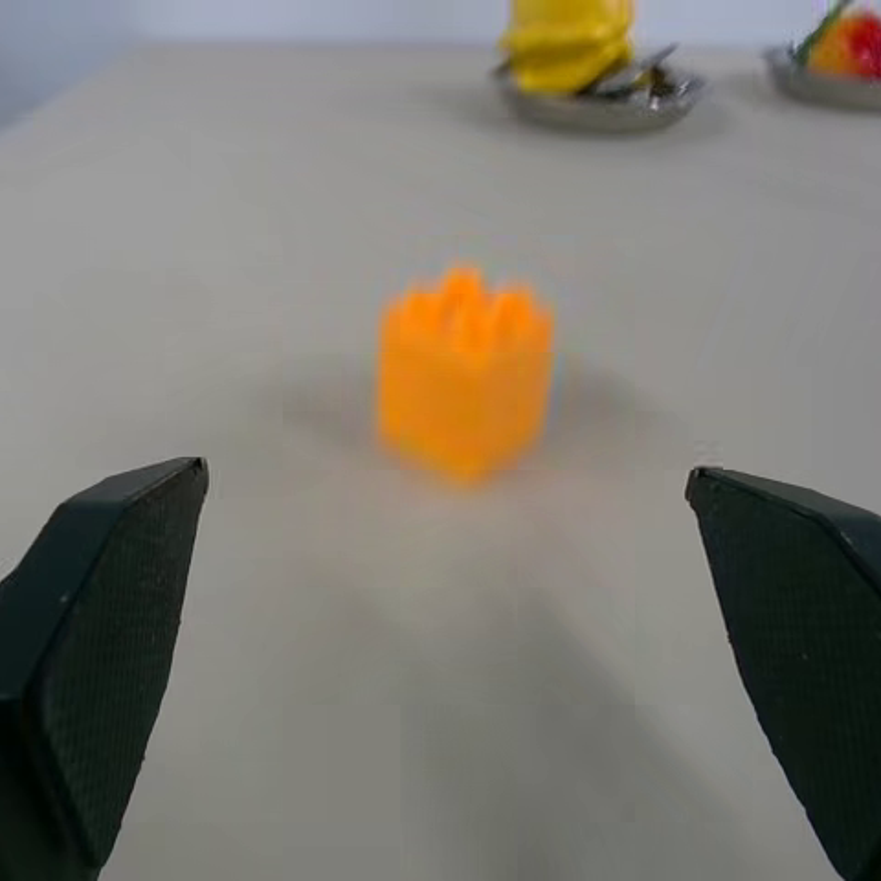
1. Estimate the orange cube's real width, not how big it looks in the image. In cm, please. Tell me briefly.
Side to side, the width of the orange cube is about 4.9 cm.
